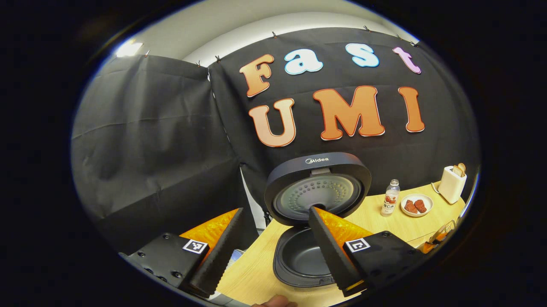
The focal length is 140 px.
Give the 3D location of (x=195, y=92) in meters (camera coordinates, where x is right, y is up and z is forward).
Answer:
(-0.605, 0.562, 0.821)

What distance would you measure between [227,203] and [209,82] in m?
1.183

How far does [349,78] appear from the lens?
1.793ft

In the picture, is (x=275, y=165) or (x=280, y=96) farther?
(x=275, y=165)

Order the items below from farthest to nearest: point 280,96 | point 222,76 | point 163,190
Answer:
point 222,76
point 280,96
point 163,190

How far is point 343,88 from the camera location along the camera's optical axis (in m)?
0.585

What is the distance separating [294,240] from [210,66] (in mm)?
1558

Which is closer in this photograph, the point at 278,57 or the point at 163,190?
the point at 163,190

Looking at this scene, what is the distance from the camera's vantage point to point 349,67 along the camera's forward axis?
520 mm

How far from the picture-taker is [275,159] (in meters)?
0.930

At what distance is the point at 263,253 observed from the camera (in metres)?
0.404

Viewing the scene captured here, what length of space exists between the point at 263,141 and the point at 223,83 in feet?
2.284

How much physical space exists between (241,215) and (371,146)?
2.445 feet

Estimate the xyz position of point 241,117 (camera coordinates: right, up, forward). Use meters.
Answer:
(-0.251, 0.336, 0.994)

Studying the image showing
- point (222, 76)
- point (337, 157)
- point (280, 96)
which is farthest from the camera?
point (222, 76)

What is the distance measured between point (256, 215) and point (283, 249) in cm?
107.8

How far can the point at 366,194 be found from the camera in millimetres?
239

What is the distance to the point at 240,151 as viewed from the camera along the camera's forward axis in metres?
1.064

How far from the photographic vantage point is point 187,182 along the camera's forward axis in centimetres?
62.6

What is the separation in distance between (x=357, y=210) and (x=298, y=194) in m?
0.502

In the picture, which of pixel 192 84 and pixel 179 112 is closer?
pixel 179 112

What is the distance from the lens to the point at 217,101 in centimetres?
99.7

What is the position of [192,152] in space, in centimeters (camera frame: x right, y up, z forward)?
(-49.0, 2.8, 71.1)
